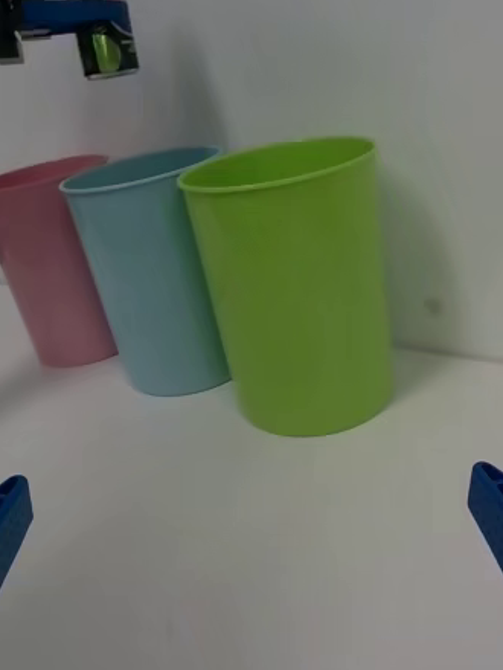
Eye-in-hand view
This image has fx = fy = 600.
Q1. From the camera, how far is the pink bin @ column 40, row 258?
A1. 63.1 cm

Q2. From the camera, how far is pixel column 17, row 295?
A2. 67.5 cm

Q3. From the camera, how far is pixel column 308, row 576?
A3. 39.2 cm

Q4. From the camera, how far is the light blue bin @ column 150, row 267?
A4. 53.7 cm

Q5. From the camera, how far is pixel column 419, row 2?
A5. 45.9 cm

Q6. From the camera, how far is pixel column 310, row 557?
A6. 40.4 cm

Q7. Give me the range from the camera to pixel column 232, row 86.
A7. 60.6 cm

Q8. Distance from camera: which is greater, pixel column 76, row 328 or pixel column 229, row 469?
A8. Pixel column 76, row 328

